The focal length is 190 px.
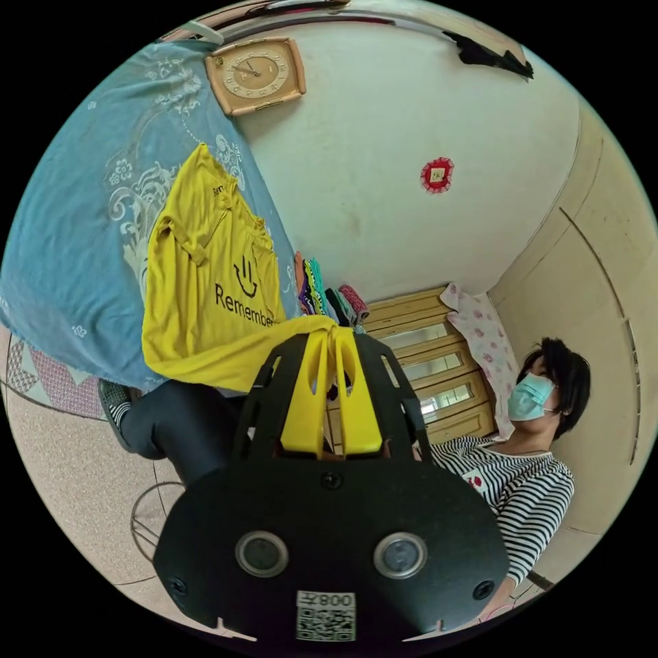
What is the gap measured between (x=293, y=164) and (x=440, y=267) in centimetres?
226.2

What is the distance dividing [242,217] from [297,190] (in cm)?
76.7

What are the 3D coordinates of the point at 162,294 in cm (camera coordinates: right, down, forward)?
(-30.8, -7.3, 26.8)

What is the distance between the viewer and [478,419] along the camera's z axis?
200.5 centimetres

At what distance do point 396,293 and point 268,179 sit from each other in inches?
91.63

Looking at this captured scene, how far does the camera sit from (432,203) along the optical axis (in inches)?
55.00

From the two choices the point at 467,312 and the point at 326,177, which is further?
the point at 467,312

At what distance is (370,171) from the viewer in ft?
3.630

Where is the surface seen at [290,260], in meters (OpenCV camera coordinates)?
(-0.335, -0.618, 1.518)

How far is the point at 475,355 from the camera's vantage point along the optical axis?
2.194 m

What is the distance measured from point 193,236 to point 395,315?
268.0 cm

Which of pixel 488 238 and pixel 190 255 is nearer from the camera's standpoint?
pixel 190 255

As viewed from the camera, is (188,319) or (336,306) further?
(336,306)

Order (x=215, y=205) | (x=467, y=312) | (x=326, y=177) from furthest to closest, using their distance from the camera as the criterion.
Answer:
(x=467, y=312), (x=326, y=177), (x=215, y=205)

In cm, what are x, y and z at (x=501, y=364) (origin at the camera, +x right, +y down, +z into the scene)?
(240.9, 43.3, 205.0)

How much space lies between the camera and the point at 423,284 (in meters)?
2.711

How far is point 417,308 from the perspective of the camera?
8.849 feet

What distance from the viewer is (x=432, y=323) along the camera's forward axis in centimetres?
257.7

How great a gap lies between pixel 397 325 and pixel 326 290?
1.170 metres

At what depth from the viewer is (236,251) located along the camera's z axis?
0.604m

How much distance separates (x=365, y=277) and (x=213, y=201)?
2079mm

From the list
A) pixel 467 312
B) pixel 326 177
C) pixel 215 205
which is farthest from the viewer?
pixel 467 312

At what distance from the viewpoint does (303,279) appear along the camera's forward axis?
160.7 centimetres
